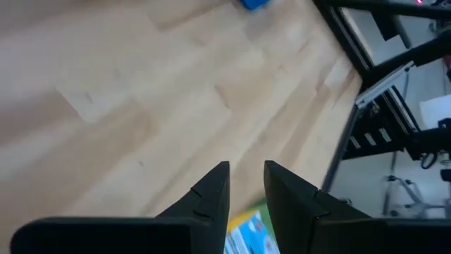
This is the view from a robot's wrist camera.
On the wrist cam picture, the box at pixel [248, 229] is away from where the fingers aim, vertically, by 13 cm down.
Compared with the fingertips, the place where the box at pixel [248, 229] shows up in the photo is lower.
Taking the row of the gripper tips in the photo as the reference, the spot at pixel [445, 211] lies below it.
